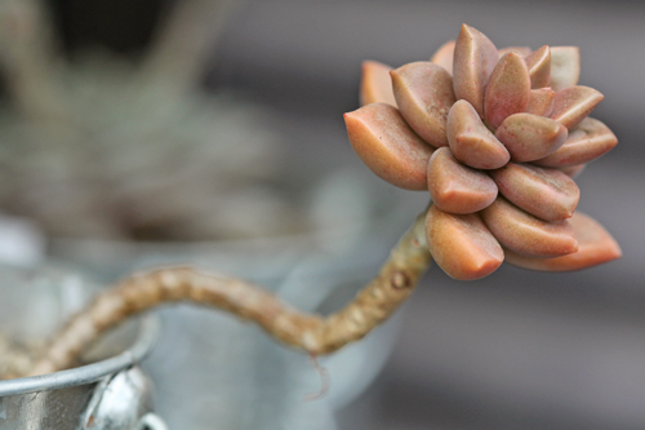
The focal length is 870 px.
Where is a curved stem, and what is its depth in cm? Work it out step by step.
Position in the image: (248, 306)
Edge pixels: (54, 337), (414, 287)
Size in pixels = sqrt((414 - 54)**2 + (337 - 287)**2) = 363 px
True size ~ 7.9 cm
Distance = focal length * true size / size in pixels = 870 * 7.9 / 363 = 18.9 cm
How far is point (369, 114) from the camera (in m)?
0.154
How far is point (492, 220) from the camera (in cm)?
15.6
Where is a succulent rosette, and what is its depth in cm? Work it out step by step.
Position in the image: (489, 151)
Edge pixels: (368, 61), (610, 260)
Size in pixels = sqrt((610 - 368)**2 + (260 - 61)**2) = 313 px
True size ~ 5.6 cm
Distance = focal length * true size / size in pixels = 870 * 5.6 / 313 = 15.6 cm
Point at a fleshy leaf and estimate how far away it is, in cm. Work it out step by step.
Position in the image: (585, 255)
Edge pixels: (511, 264), (613, 239)
Size in pixels = sqrt((613 - 511)**2 + (264 - 239)**2) = 105 px
True size ~ 2.0 cm
Distance = focal length * true size / size in pixels = 870 * 2.0 / 105 = 16.6 cm
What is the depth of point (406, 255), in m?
0.169
